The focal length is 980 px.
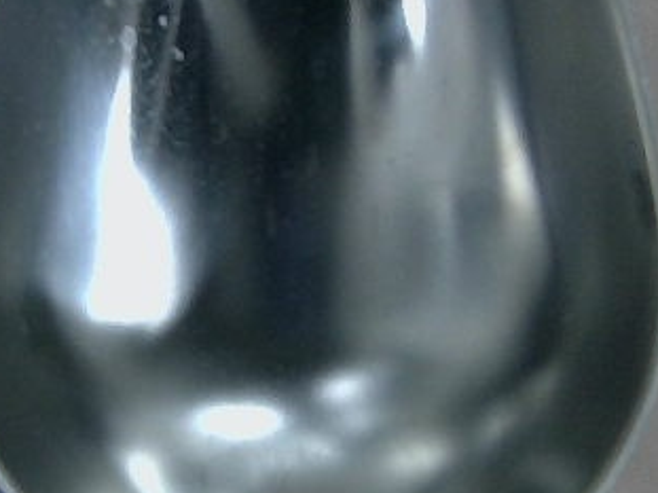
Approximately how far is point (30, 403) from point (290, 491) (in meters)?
0.030

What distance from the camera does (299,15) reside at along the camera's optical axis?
0.118 metres

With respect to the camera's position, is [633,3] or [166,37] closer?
[166,37]

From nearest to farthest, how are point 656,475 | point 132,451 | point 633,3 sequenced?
point 132,451 → point 633,3 → point 656,475

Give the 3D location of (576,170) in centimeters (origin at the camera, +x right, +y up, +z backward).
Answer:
(2.9, 0.9, -12.0)

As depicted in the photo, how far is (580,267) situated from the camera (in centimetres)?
11.6

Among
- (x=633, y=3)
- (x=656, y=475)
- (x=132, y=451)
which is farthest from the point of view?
(x=656, y=475)

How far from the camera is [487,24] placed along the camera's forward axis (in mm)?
121

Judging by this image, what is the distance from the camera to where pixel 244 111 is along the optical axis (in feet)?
0.368

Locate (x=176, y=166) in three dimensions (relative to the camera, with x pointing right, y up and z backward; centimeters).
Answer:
(-1.7, 0.9, -11.0)

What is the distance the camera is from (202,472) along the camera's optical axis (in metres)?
0.102

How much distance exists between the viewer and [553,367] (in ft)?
0.369

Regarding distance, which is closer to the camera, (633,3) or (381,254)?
(381,254)

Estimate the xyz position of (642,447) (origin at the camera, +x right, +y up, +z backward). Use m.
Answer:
(0.143, -0.093, -0.470)

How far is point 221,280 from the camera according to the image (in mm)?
108

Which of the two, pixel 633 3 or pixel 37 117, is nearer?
pixel 37 117

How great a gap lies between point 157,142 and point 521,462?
0.053 metres

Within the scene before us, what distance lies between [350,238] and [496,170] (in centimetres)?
1.9

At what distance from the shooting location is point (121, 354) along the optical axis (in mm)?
105

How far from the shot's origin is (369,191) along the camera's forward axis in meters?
0.112

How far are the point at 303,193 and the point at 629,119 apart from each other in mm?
59
